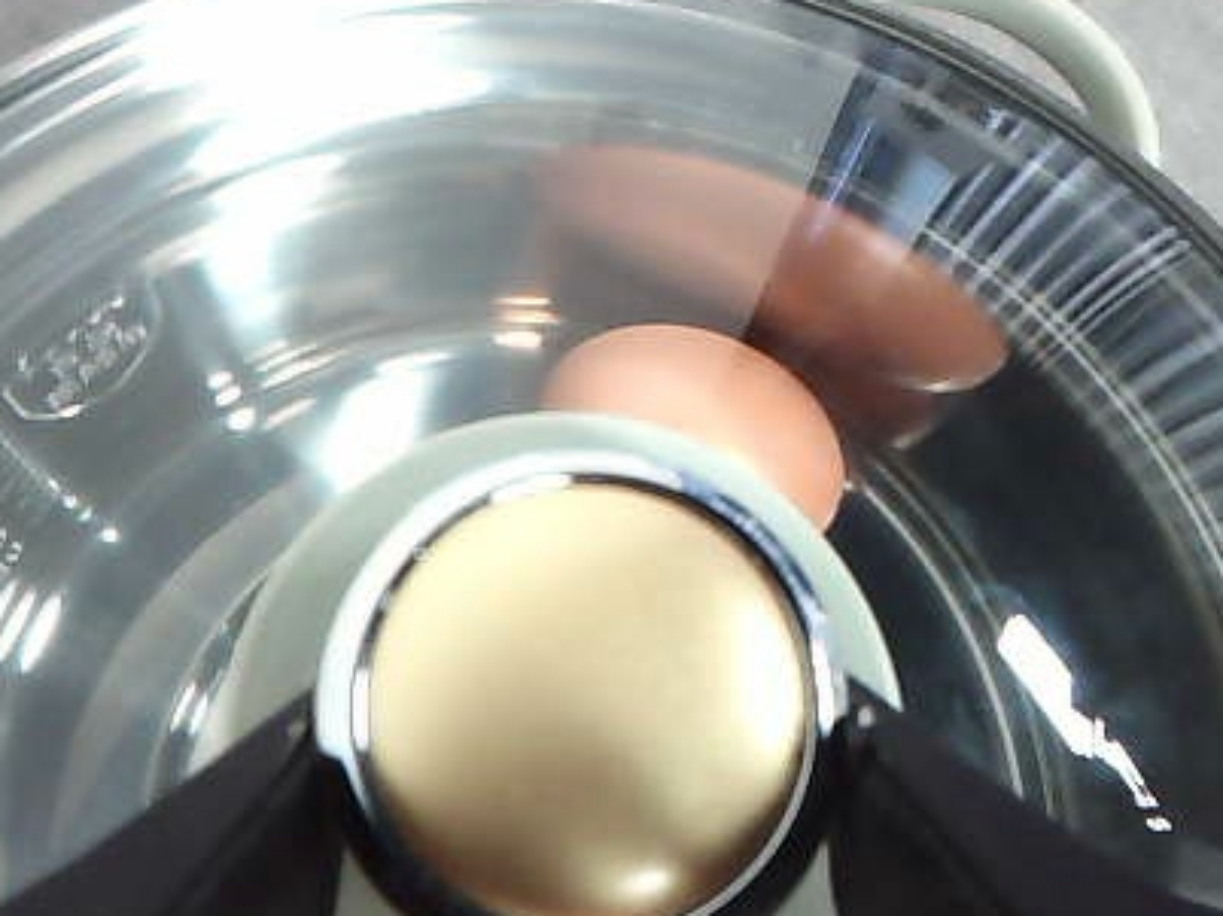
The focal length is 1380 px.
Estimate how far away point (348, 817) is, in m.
0.108
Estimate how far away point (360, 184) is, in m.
0.221
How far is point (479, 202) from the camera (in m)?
0.229
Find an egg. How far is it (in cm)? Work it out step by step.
Position in the image: (692, 381)
Opposite edges: (580, 347), (840, 459)
Span in pixels = √((840 - 580)² + (459 - 347)²) = 283 px
Real span ≈ 5.0 cm
Depth = focal length · real span / span in pixels = 1380 · 5.0 / 283 = 24.4 cm
